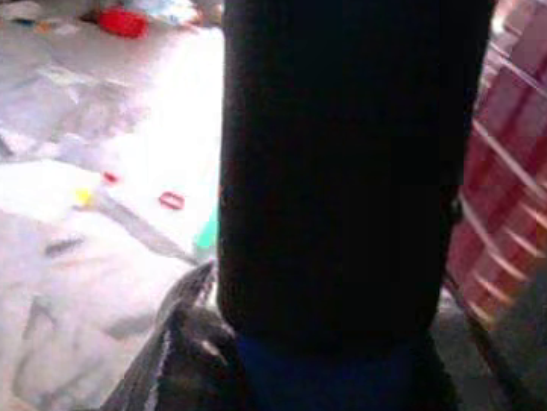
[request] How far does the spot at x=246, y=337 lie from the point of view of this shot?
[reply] 6.4cm.
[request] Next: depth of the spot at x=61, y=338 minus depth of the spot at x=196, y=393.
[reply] 103.8cm.
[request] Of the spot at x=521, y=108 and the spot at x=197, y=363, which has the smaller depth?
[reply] The spot at x=197, y=363.
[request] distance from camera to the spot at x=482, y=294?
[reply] 43.4cm.
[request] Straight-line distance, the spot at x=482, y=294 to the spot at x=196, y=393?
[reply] 40.5cm.
